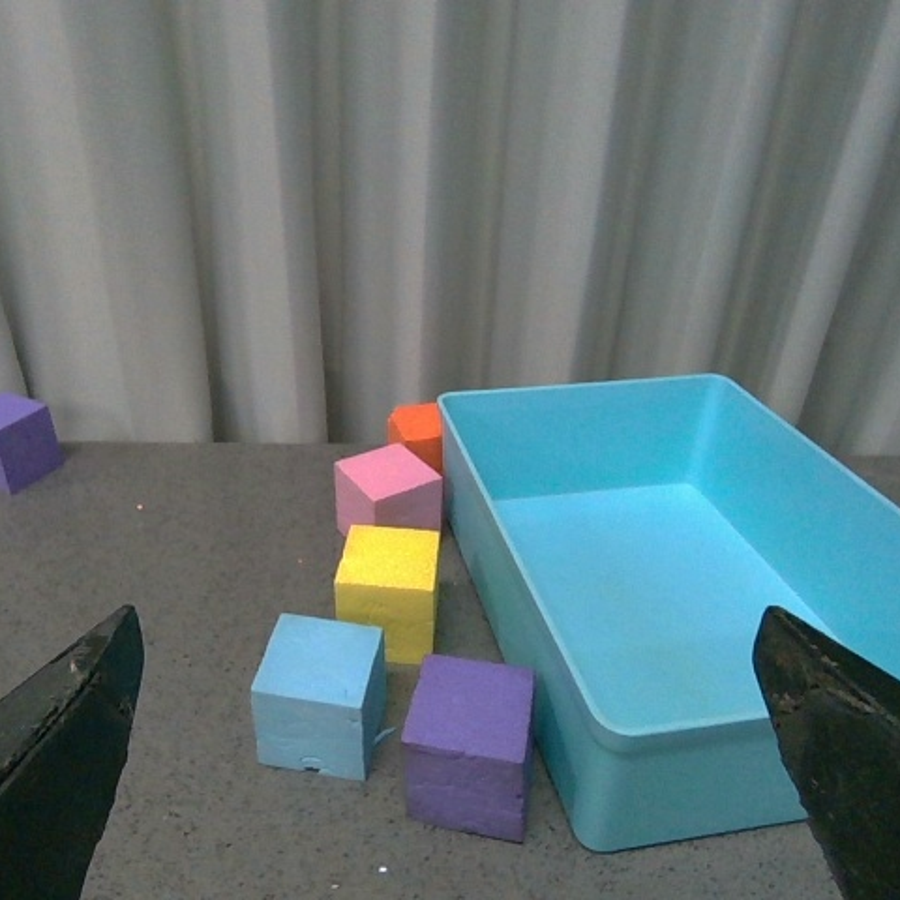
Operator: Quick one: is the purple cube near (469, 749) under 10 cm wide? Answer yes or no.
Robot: yes
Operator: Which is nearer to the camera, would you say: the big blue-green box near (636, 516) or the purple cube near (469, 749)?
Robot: the purple cube
